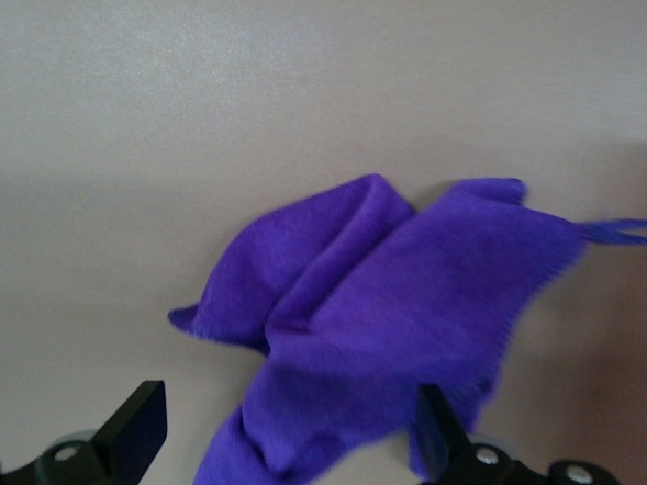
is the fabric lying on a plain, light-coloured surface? yes, it is
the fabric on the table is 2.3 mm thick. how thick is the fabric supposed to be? it's 2.3 mm thick.
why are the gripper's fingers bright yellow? they're not yellow, they're black
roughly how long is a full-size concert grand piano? about 2.7 metres
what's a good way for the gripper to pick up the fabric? pinch a raised fold between the fingers and lift it slowly.
Distance of the cloth near x=387, y=324 from the lens? [metres] A rough figure will do. 0.19 metres.
